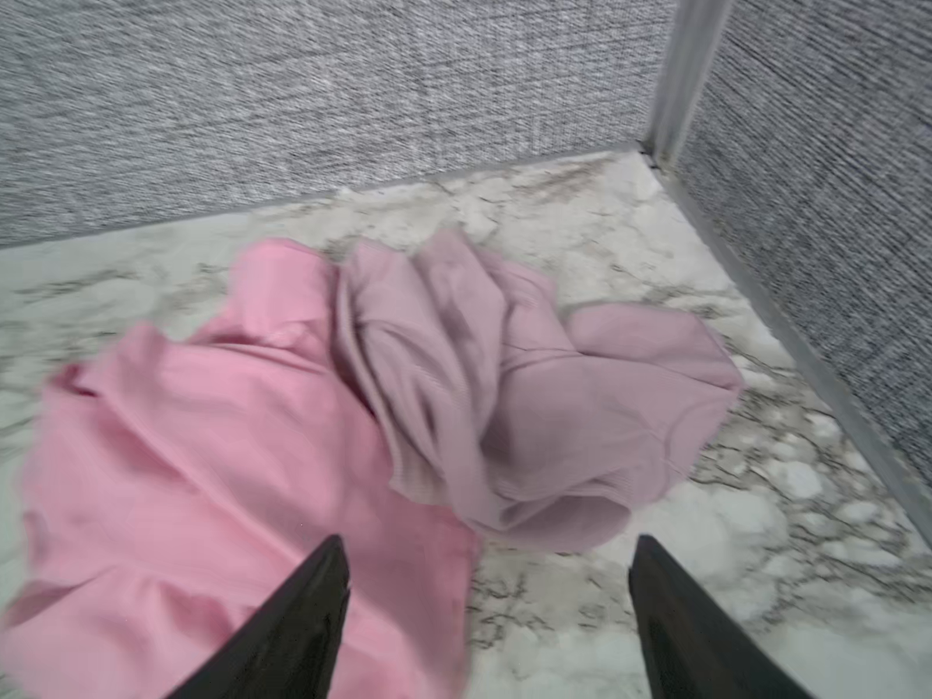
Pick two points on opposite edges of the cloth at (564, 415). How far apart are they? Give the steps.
Actual size: about 23.3 cm
Edges: (337, 334), (694, 462)
Size in pixels = sqrt((694 - 337)^2 + (462 - 334)^2) = 379 px
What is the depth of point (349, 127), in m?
0.412
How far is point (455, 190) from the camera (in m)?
0.414
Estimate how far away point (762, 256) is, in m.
0.385
